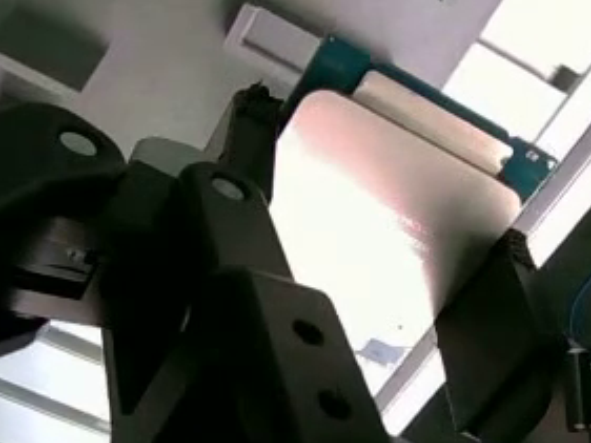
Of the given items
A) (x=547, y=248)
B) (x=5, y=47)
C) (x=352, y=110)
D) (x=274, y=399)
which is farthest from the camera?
(x=547, y=248)

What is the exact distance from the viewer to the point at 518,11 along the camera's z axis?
0.927 ft

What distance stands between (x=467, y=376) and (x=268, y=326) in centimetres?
6.4

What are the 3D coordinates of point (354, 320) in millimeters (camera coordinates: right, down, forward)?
(11, 18, 154)

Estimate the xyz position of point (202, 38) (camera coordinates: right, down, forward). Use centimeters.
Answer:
(-3.1, -6.1, 28.3)

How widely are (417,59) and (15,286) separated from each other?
203mm

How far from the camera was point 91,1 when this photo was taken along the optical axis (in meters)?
0.278

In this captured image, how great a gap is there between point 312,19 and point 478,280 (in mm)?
152

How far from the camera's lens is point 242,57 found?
0.911 ft

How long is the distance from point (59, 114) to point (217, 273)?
1.46 inches

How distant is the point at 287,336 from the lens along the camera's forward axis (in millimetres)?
87

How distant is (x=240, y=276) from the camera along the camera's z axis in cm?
9.4

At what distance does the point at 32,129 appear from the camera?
11.0 cm

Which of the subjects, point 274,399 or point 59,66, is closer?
point 274,399

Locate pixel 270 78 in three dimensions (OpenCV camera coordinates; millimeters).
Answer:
(-9, -49, 290)

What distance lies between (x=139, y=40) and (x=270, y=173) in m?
0.165

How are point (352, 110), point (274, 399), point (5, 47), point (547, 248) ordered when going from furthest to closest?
1. point (547, 248)
2. point (5, 47)
3. point (352, 110)
4. point (274, 399)

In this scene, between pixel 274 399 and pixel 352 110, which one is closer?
pixel 274 399

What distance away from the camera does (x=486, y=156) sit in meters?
0.154

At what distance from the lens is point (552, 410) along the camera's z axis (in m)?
0.118

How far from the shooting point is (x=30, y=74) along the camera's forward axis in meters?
0.252

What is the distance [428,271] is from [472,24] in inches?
5.88
